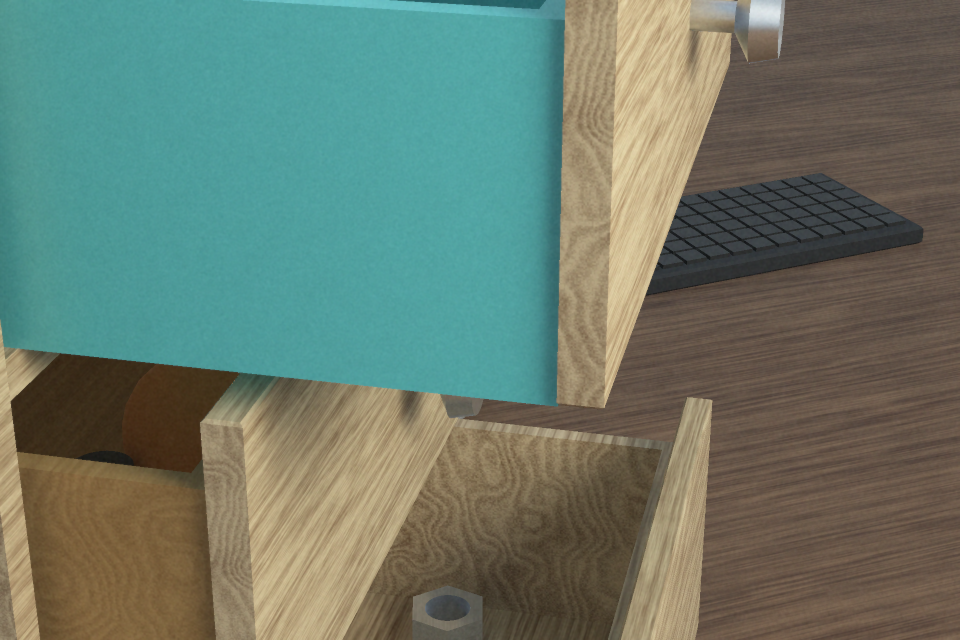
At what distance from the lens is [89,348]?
18.30 inches

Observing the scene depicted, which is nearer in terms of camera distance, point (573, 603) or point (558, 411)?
point (573, 603)

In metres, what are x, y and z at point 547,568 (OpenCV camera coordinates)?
(0.032, 0.116, 0.817)

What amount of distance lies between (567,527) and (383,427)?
222 mm

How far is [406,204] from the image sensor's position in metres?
0.426

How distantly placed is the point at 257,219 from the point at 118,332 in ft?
0.177

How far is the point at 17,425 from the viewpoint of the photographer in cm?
71.2

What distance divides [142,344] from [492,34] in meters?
0.130

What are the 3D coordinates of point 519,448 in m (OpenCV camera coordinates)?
(0.018, 0.058, 0.794)

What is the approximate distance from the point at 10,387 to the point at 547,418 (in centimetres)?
59.9

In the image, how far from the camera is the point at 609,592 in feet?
2.671

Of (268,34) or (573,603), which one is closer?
(268,34)

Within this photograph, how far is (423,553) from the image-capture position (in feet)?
2.720

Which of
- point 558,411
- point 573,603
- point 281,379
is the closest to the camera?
point 281,379

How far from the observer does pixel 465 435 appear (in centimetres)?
79.7

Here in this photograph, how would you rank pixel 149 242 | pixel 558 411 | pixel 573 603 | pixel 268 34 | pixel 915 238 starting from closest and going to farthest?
1. pixel 268 34
2. pixel 149 242
3. pixel 573 603
4. pixel 558 411
5. pixel 915 238

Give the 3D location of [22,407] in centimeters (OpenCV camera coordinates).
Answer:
(-19.0, 3.6, 72.7)

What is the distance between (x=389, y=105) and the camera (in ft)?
1.367

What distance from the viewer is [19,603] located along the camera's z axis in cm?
48.5

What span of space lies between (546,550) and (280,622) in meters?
0.316

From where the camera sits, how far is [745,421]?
3.408ft

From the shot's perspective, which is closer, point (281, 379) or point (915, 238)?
point (281, 379)

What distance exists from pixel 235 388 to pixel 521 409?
0.581m
